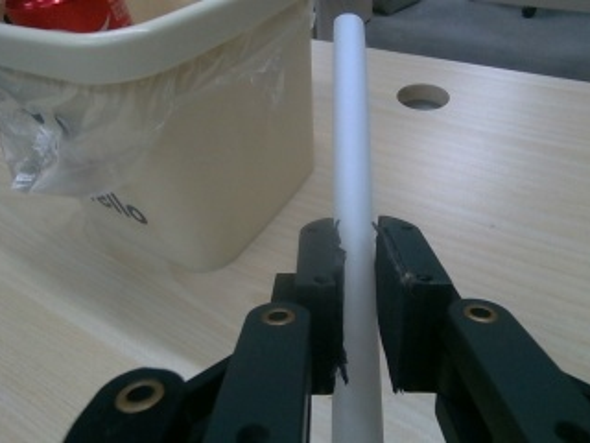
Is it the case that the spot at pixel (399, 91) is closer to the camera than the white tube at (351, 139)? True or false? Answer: False.
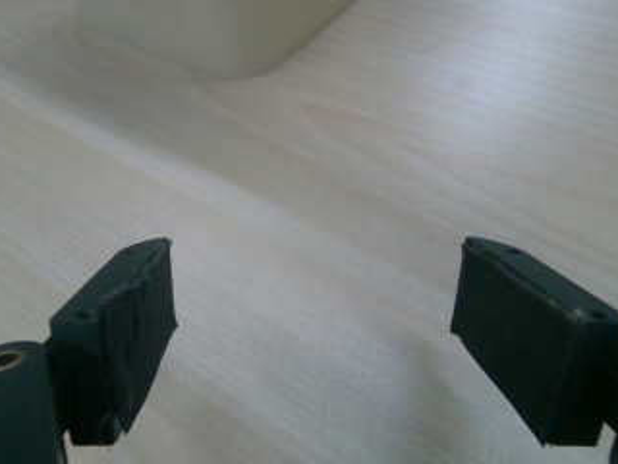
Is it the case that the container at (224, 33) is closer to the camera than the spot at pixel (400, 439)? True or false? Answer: False.
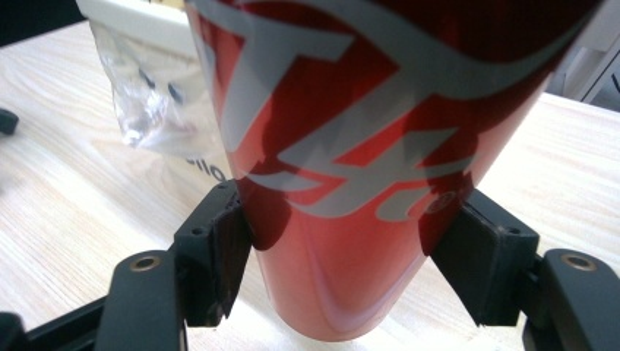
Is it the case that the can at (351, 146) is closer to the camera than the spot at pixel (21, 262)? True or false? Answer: True.
